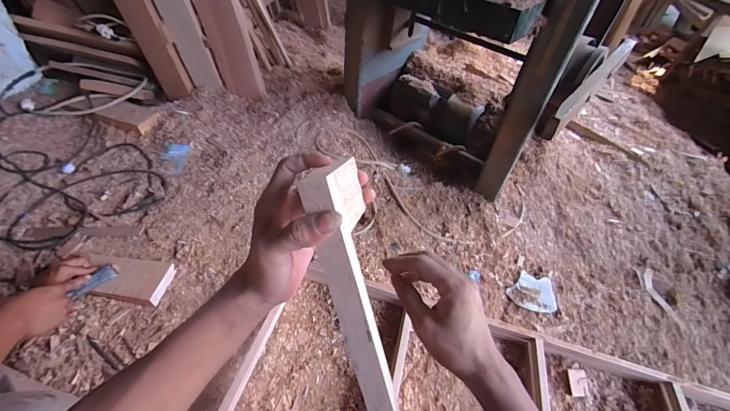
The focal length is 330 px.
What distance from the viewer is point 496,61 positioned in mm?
1788

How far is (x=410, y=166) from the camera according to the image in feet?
3.80

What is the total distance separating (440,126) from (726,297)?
958mm

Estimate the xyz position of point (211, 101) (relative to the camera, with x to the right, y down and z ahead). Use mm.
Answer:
(-579, -392, 1238)

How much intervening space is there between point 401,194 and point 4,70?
1526 mm

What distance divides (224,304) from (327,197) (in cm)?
12.7

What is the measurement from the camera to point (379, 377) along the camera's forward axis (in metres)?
0.28

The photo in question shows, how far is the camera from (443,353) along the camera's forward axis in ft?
0.96

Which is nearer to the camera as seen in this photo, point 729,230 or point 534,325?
point 534,325

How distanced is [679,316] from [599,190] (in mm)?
466

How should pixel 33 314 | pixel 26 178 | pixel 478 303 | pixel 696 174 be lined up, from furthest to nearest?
pixel 696 174 > pixel 26 178 > pixel 33 314 > pixel 478 303

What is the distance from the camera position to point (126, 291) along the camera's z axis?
0.75 m

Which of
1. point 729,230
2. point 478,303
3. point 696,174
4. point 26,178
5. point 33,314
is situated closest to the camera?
point 478,303

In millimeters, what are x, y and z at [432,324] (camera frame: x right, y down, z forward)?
(61, 107, 294)

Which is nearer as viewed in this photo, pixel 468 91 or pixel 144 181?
pixel 144 181

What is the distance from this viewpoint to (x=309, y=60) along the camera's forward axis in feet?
4.98

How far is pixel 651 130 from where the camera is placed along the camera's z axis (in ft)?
4.87

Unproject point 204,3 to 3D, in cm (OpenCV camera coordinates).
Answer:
(-52.1, -65.6, 107.1)

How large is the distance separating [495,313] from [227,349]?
720mm

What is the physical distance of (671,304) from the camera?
0.88 m

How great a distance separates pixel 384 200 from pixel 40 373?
86.6cm

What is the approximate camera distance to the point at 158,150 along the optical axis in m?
1.08

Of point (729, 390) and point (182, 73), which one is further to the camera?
point (182, 73)
